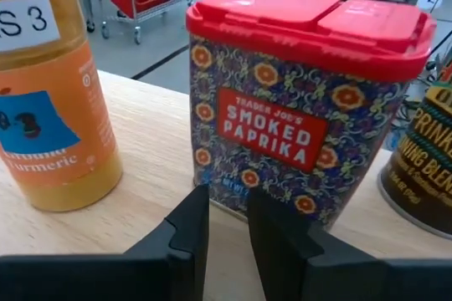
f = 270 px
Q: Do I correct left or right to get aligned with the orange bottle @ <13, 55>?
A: Going by the photo, left.
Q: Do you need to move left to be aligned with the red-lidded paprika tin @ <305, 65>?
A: No.
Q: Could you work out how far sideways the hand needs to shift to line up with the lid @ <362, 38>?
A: 0.023 meters right to line up with the lid @ <362, 38>.
